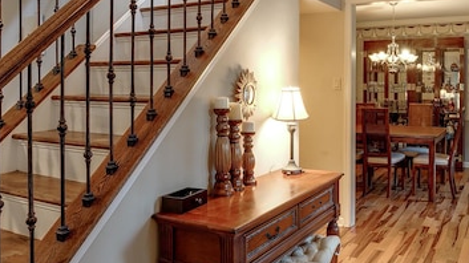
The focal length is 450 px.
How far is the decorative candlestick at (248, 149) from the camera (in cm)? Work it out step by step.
Endpoints: (247, 120), (249, 185)
Actual span ≈ 37.4 cm
Apparent span = √((249 - 247)² + (185 - 120)²) = 65 px
Depth = focal length × actual span / apparent span = 450 × 37.4 / 65 = 258.9 cm
